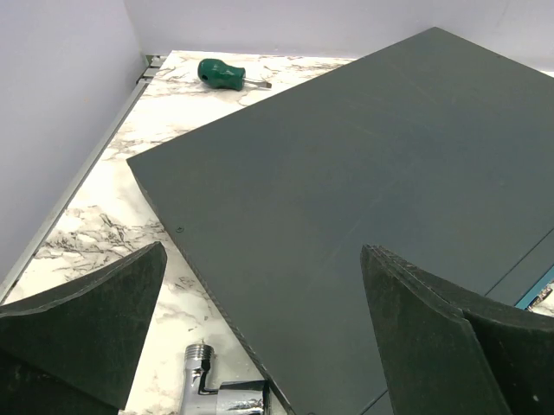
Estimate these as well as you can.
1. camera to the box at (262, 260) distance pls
23.8 cm.
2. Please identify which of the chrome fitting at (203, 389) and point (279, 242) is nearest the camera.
The chrome fitting at (203, 389).
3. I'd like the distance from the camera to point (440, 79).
37.9 cm.
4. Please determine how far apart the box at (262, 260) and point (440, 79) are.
30.1 cm.
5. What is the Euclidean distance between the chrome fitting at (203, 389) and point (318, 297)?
9.1 cm.
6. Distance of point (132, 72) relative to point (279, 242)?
40.6 cm.
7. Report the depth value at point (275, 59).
50.0 cm.
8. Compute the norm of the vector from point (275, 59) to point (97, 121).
26.2 cm.
